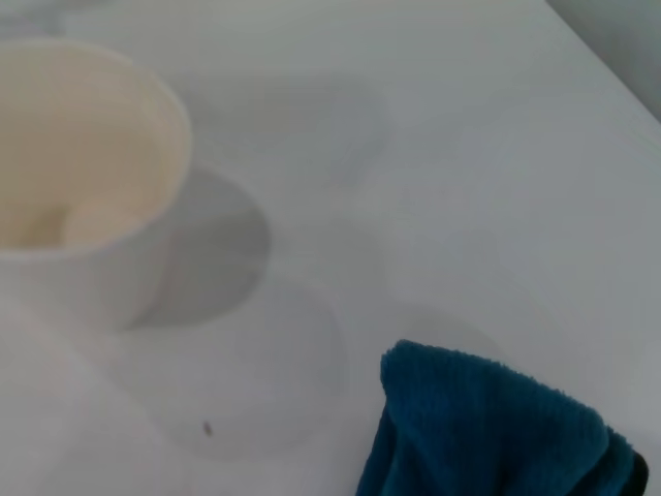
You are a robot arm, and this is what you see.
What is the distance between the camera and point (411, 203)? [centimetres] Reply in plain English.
The distance from the camera to point (411, 203) comes out to 29.3 cm.
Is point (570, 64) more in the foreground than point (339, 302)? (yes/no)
No.
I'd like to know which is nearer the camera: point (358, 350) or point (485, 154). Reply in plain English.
Between point (358, 350) and point (485, 154), the one more in the foreground is point (358, 350).
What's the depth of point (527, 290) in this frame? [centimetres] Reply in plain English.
Point (527, 290) appears at a camera distance of 27.8 cm.
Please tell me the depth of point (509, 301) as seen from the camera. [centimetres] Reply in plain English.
The picture puts point (509, 301) at a depth of 27.4 cm.
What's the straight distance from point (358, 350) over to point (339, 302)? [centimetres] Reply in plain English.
The estimated distance from point (339, 302) to point (358, 350) is 2.2 cm.
